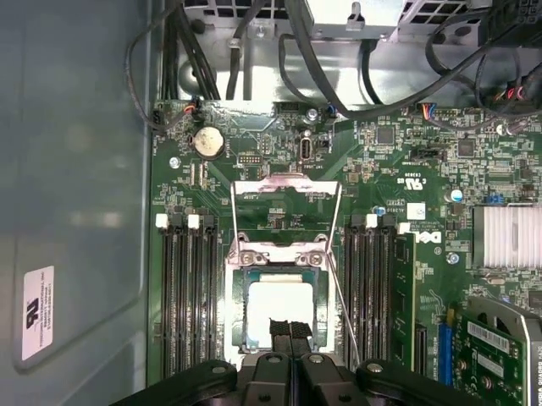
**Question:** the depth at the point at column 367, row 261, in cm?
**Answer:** about 23.3 cm

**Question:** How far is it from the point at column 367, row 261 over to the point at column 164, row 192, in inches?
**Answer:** about 5.9 in

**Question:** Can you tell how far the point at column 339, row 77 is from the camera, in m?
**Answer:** about 0.252 m

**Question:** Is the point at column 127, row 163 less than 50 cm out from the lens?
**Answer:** yep

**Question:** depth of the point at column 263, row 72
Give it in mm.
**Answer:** about 252 mm

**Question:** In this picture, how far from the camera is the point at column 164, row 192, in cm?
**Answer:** about 23.4 cm

